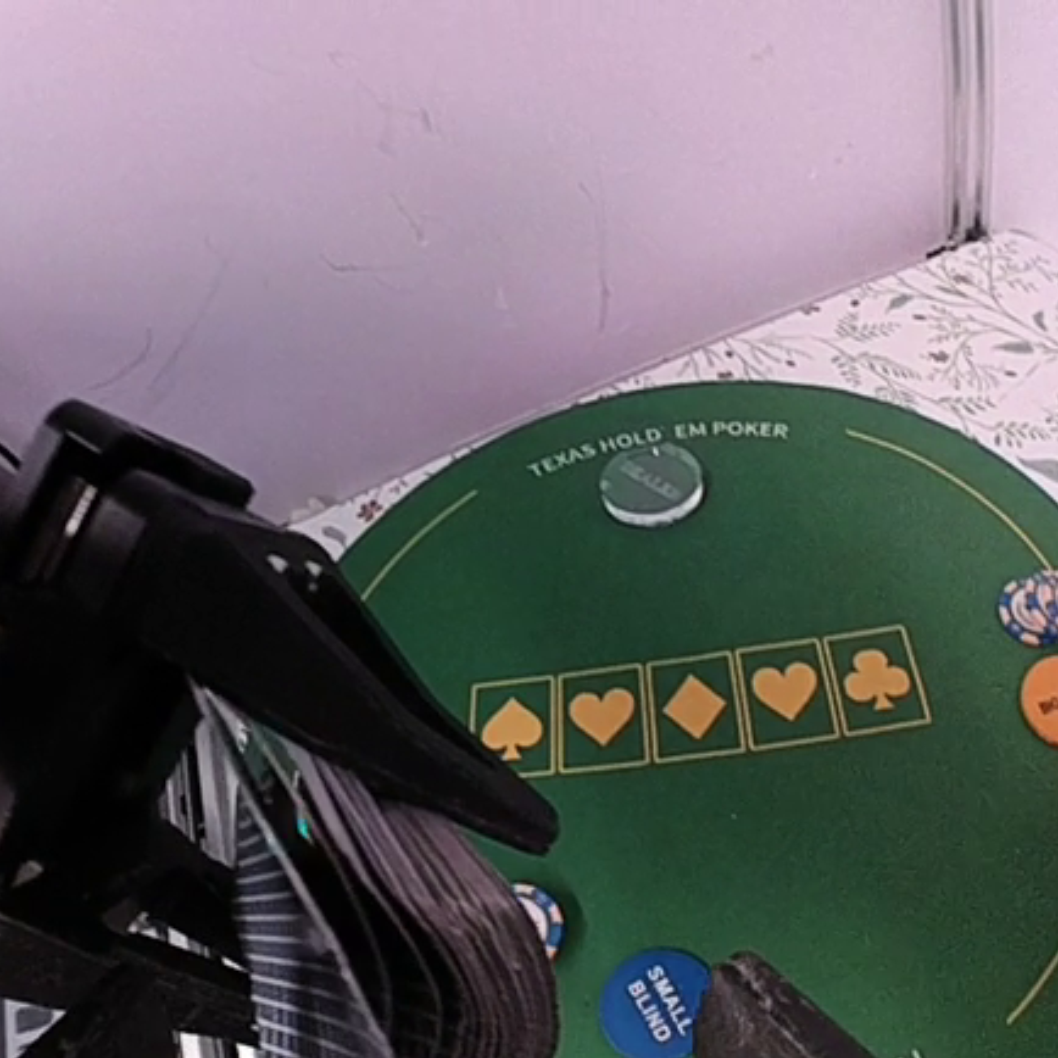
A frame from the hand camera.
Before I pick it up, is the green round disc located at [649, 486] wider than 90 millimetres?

no

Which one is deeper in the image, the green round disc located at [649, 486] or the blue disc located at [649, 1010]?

the green round disc

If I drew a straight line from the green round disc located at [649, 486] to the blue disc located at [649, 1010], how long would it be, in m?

about 0.29 metres

